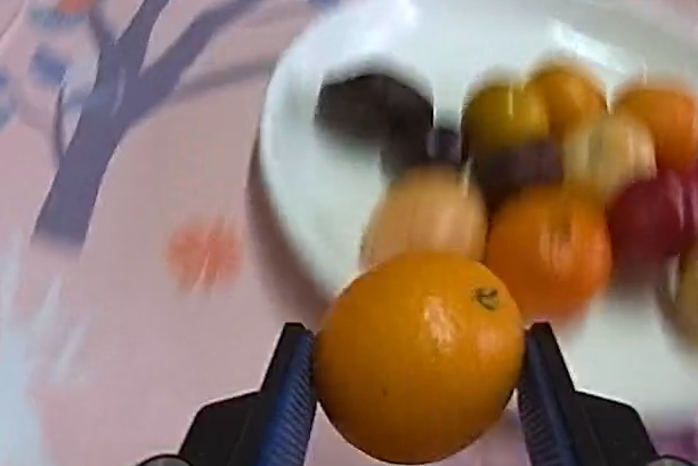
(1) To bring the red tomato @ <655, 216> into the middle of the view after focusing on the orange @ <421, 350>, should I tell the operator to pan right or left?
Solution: right
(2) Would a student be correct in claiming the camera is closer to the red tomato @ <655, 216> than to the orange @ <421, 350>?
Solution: no
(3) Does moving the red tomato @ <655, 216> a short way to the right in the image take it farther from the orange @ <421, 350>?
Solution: yes
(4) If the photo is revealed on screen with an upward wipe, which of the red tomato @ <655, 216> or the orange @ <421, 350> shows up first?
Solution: the orange
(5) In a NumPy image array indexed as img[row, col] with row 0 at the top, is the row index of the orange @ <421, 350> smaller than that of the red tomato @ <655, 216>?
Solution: no
